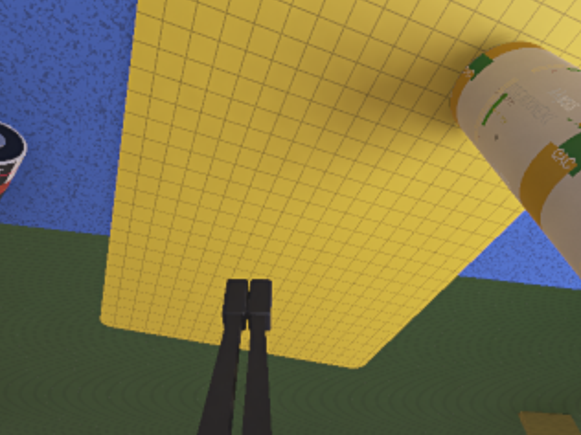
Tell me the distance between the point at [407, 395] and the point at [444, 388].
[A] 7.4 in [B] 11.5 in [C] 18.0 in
A
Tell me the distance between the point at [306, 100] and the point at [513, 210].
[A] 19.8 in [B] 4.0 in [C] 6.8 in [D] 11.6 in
C
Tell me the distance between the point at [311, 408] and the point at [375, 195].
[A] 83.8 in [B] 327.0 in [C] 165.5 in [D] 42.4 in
A
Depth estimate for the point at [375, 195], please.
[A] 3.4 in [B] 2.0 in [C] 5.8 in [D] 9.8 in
D
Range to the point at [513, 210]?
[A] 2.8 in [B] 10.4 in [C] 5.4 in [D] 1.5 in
B
